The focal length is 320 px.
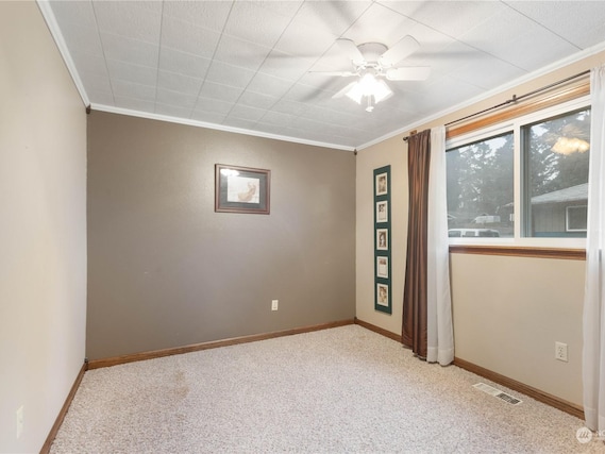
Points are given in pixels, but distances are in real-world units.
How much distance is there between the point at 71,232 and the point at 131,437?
4.78 ft

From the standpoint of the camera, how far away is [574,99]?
2069 millimetres

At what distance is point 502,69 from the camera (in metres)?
2.20

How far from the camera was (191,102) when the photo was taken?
2.84m

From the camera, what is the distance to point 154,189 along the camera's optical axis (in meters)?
3.16

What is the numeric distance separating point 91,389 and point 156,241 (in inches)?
51.5

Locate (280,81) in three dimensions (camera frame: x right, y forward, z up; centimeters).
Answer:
(-17, 241, 111)

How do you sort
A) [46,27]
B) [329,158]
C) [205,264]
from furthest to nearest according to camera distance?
[329,158]
[205,264]
[46,27]

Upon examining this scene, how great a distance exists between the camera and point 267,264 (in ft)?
12.1

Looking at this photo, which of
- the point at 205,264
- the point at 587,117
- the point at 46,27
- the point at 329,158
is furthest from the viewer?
the point at 329,158

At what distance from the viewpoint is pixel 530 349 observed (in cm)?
227

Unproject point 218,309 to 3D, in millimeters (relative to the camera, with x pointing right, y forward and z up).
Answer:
(-890, 3408, -885)

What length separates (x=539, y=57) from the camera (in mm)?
2045

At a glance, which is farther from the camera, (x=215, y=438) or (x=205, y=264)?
(x=205, y=264)

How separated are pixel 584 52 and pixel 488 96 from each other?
0.67m

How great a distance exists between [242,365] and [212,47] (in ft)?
8.39

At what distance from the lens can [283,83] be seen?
2445 mm

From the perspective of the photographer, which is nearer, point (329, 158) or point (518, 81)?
point (518, 81)

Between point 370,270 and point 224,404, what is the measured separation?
2330mm

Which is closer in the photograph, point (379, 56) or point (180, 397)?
point (379, 56)

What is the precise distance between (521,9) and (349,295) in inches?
130

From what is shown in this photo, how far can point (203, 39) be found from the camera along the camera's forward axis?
1.92 metres

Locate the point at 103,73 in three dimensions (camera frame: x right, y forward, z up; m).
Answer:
(-1.44, 2.36, 1.12)
